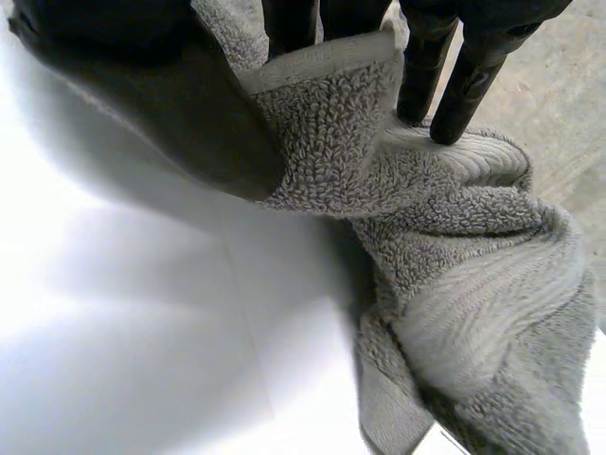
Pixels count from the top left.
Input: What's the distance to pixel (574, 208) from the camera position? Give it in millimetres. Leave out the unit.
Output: 524
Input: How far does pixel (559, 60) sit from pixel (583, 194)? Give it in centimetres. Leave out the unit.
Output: 21.3
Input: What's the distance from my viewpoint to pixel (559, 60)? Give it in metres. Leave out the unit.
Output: 0.563
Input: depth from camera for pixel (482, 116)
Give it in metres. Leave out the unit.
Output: 0.641
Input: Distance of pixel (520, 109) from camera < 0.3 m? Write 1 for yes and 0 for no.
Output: 0
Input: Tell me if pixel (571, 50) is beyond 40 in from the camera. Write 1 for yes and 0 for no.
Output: 0
